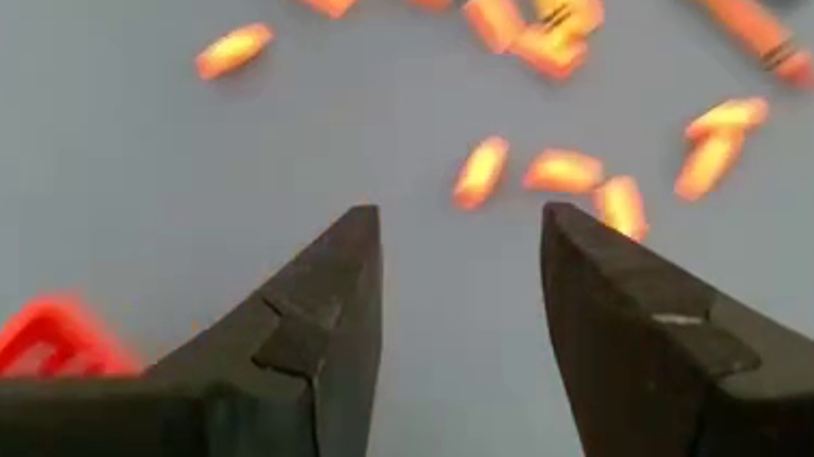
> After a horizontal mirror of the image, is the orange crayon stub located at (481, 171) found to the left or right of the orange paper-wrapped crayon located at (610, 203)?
right
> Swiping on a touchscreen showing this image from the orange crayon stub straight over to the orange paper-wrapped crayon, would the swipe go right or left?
right
